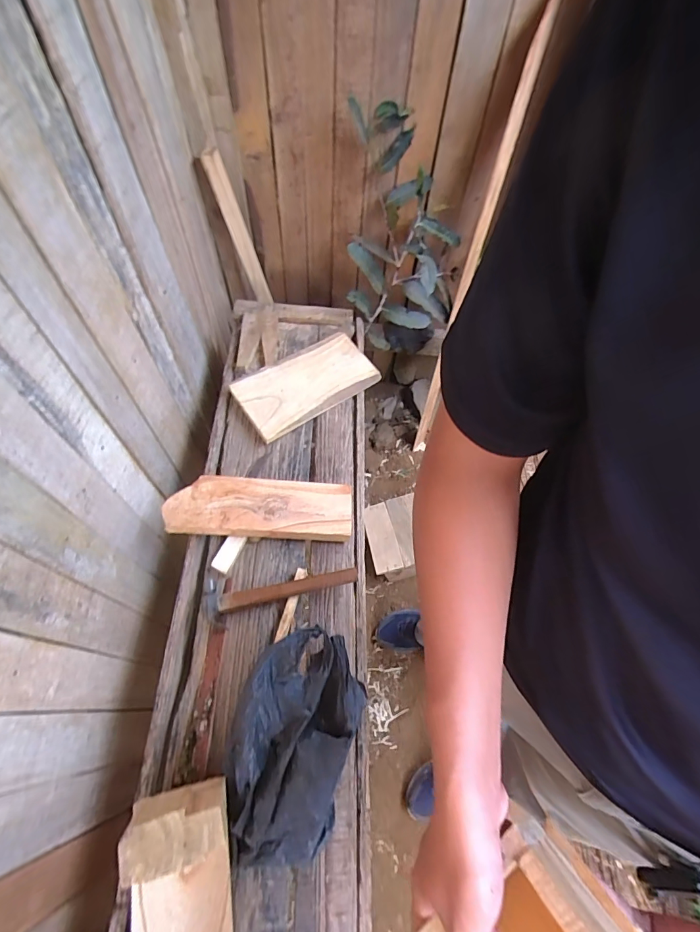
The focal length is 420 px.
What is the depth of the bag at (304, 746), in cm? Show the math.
Opposite edges: (319, 626), (253, 865)
Real size ≈ 34.4 cm
Size in pixels = √((319 - 253)² + (865 - 626)²) = 248 px
Depth = focal length × real size / size in pixels = 420 × 34.4 / 248 = 58.3 cm
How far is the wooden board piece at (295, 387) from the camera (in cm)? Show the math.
Opposite edges: (246, 417), (362, 352)
Real size ≈ 31.7 cm
Size in pixels = √((362 - 246)² + (417 - 352)²) = 133 px
Depth = focal length × real size / size in pixels = 420 × 31.7 / 133 = 100.1 cm
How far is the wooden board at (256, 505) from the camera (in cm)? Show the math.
Opposite edges: (162, 504), (352, 514)
Real size ≈ 37.4 cm
Size in pixels = √((352 - 162)² + (514 - 504)²) = 190 px
Depth = focal length × real size / size in pixels = 420 × 37.4 / 190 = 82.7 cm
